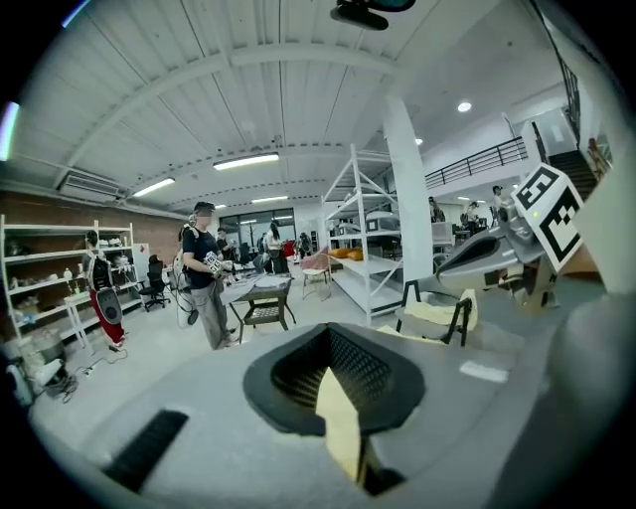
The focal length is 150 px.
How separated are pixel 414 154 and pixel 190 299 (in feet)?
8.79

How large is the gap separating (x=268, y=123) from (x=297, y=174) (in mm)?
2148

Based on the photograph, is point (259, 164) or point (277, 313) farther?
point (259, 164)

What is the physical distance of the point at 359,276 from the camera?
3022mm

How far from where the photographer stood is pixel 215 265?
1149mm

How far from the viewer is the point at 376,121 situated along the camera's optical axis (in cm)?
170.2

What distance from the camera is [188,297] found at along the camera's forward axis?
3.479 feet

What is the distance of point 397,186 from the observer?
4.897ft

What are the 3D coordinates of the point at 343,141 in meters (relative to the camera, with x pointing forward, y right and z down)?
(2.660, 0.391, -2.234)

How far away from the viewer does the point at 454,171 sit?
4820 millimetres

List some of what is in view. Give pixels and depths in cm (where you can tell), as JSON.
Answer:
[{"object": "fabric", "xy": [339, 417]}, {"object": "person", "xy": [206, 273], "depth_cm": 114.1}, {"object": "small table", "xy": [263, 304], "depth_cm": 164.5}]

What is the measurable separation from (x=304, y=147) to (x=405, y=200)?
233.7 cm

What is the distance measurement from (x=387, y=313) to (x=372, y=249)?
55.99 inches

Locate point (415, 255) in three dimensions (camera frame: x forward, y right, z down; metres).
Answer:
(1.417, 0.953, 0.056)

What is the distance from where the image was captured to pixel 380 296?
1926 mm

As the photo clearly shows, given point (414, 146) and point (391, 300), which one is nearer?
point (414, 146)

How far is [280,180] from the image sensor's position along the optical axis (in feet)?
13.81

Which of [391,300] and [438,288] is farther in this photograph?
[391,300]
